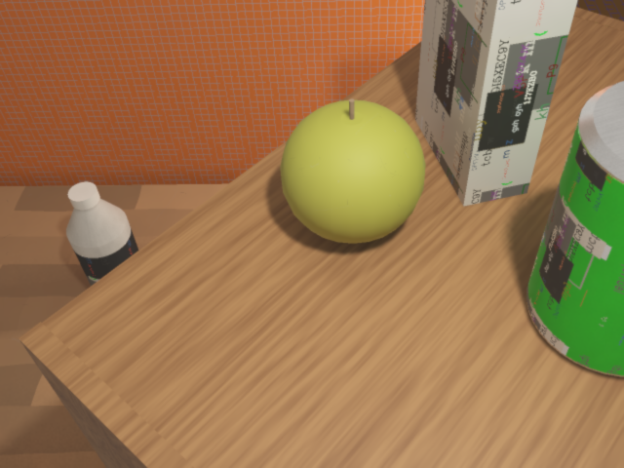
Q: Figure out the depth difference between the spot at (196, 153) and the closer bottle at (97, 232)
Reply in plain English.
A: That's about 222 millimeters.
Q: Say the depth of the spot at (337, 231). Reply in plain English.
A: The spot at (337, 231) sits about 316 millimeters away.
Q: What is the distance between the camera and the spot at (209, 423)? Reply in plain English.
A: Roughly 280 millimeters from the viewpoint.
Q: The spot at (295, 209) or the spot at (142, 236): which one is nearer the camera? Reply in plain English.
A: The spot at (295, 209).
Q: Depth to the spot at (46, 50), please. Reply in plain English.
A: I'd estimate 814 millimeters.
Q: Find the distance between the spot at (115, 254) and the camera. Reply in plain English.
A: Estimated at 729 millimeters.
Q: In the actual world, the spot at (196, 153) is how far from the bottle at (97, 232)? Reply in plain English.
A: Roughly 259 millimeters in a straight line.
